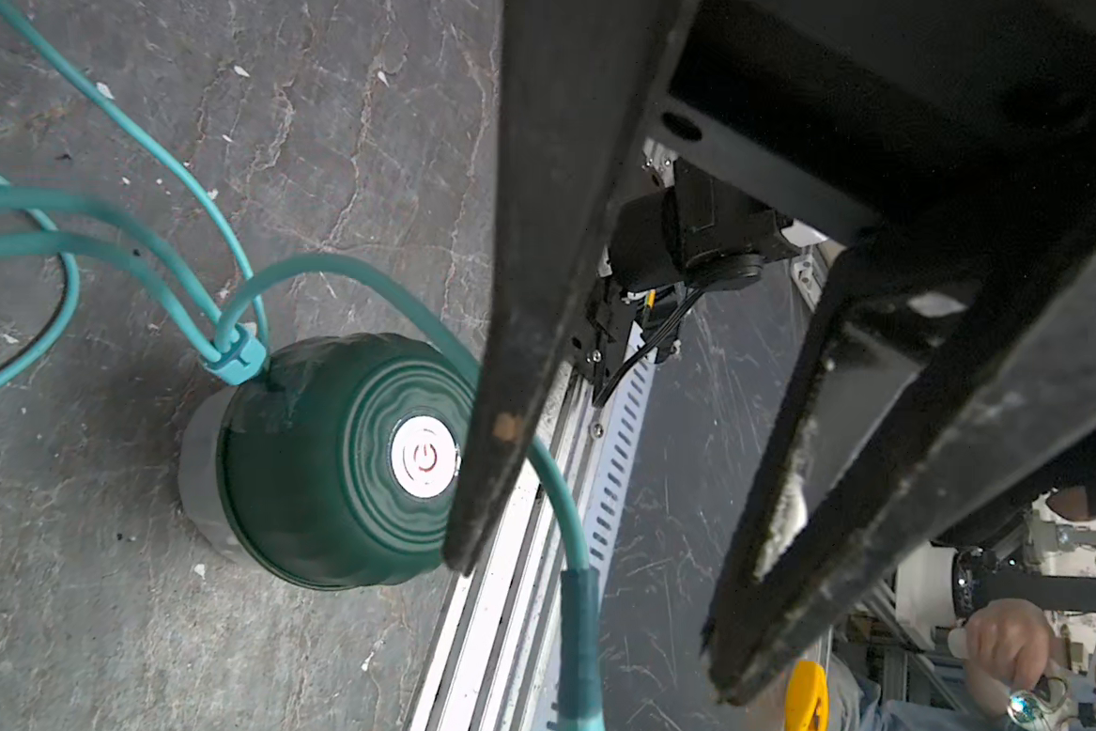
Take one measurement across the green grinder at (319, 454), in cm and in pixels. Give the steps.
True span: about 7.9 cm
Edges: (294, 582), (344, 336)
Span in the image = sqrt((344 - 294)^2 + (582 - 336)^2) = 251 px
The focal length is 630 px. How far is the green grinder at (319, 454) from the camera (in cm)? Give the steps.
Distance from the camera = focal length * true span / span in the image = 630 * 7.9 / 251 = 19.8 cm
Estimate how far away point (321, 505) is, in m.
0.191
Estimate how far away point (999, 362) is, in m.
0.064
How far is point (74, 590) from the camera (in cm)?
22.7
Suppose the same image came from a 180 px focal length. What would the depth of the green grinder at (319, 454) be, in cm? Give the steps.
Distance from the camera = focal length * true span / span in the image = 180 * 7.9 / 251 = 5.7 cm
